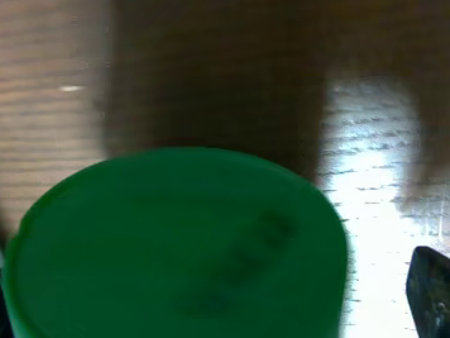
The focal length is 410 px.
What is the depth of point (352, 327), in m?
0.13
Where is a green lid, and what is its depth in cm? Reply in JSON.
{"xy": [180, 250], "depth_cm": 7.4}
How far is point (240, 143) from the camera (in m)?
0.11
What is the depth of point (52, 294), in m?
0.07
